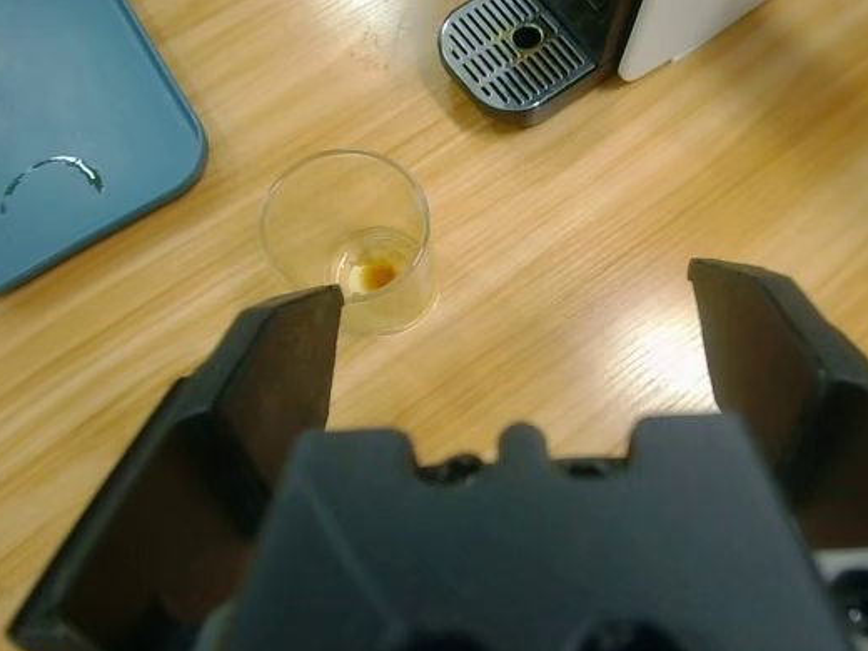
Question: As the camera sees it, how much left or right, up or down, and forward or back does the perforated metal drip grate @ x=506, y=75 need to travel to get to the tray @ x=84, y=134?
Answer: left by 25.8 centimetres, down by 3.6 centimetres and back by 0.5 centimetres

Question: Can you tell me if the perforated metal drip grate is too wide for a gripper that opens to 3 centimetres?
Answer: yes

